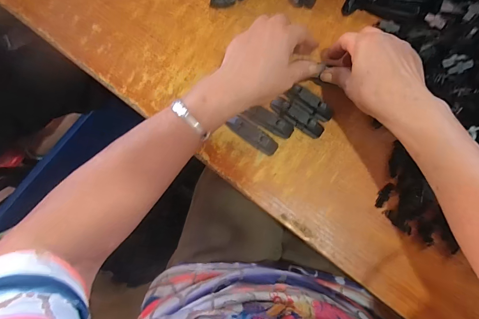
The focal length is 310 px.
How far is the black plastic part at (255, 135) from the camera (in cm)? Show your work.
Opposite edges: (230, 119), (275, 151)
True size ~ 6.8 cm
Size in the image = sqrt((275 - 230)**2 + (151 - 119)**2) = 55 px
Distance from the camera = focal length * true size / size in the image = 310 * 6.8 / 55 = 38.3 cm
